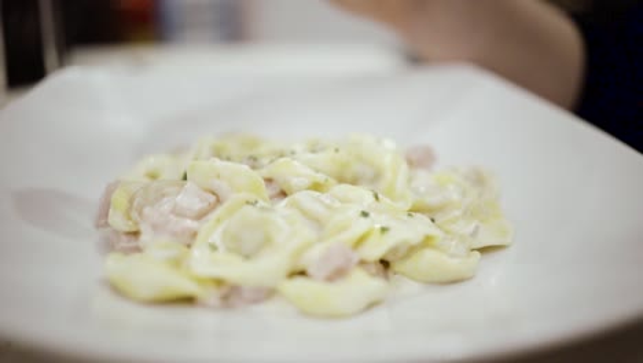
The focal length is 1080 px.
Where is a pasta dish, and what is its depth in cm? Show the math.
Position in the image: (294, 222)
Opposite edges: (100, 226), (500, 213)
Span in the image = √((500 − 100)² + (226 − 213)²) = 400 px
Real span ≈ 14.5 cm
Depth = focal length × real span / span in the image = 1080 × 14.5 / 400 = 39.1 cm
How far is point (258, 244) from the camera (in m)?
0.381
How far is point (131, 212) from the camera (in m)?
0.402
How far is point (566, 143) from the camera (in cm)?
47.7
